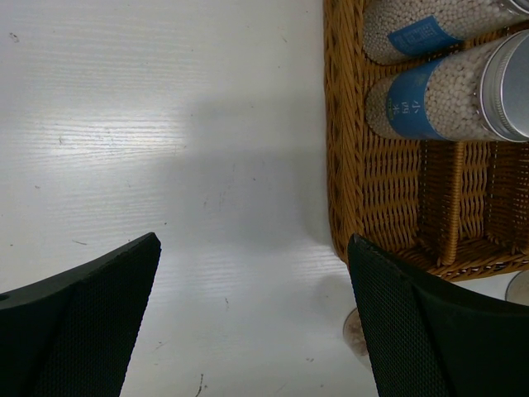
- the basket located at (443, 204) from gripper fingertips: 23 centimeters
